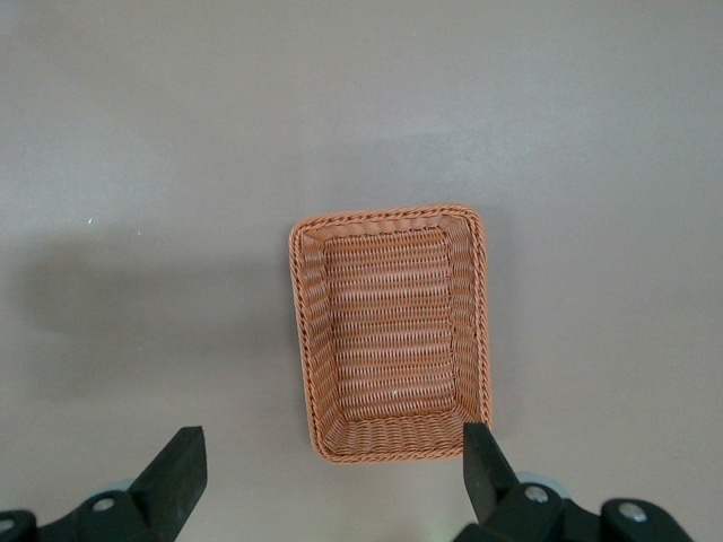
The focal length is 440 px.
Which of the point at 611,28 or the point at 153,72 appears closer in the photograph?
the point at 611,28

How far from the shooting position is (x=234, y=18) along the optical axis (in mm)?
563

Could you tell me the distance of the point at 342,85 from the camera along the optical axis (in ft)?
1.870

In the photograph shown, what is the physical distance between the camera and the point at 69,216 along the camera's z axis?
621 mm

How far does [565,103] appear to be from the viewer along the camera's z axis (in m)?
0.558

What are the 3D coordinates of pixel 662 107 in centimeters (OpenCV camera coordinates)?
(38.1, -21.1, 55.3)

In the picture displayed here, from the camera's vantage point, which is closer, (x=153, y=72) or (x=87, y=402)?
(x=153, y=72)

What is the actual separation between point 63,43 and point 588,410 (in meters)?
0.888

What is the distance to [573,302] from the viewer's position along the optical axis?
1.981 feet

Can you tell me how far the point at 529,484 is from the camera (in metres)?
0.109

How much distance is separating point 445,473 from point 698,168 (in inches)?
21.49

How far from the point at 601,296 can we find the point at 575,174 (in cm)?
17.2

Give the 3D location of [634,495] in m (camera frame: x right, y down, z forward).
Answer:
(0.405, 0.334, 0.649)

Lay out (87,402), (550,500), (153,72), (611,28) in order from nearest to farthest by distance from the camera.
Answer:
(550,500) < (611,28) < (153,72) < (87,402)

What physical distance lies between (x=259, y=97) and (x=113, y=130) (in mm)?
210

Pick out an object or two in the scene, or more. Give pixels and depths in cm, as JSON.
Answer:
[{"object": "basket", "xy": [390, 328], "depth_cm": 62.1}]

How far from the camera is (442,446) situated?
0.593 metres

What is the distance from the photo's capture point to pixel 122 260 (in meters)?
0.628
